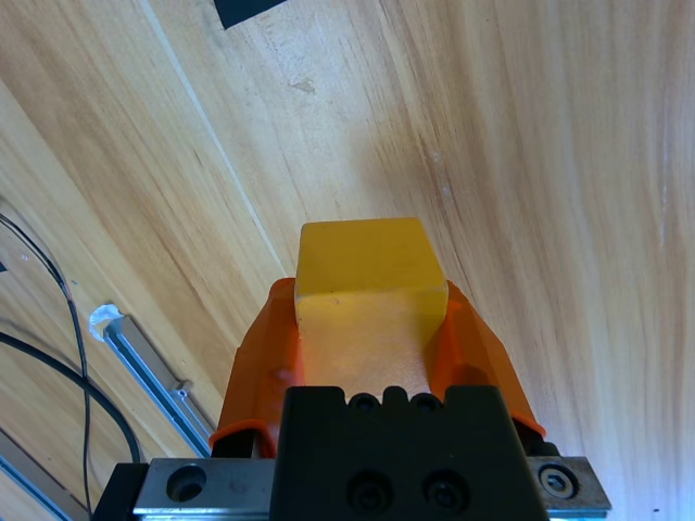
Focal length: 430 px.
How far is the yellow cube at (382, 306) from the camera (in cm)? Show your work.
Actual span ≈ 4.1 cm
Edge pixels: (295, 311), (446, 304)
Span in the image = √((446 - 295)² + (311 - 304)²) = 151 px
Depth = focal length · actual span / span in the image = 430 · 4.1 / 151 = 11.7 cm
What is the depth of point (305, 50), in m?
0.190
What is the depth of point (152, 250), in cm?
25.2
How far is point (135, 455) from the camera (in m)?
0.349
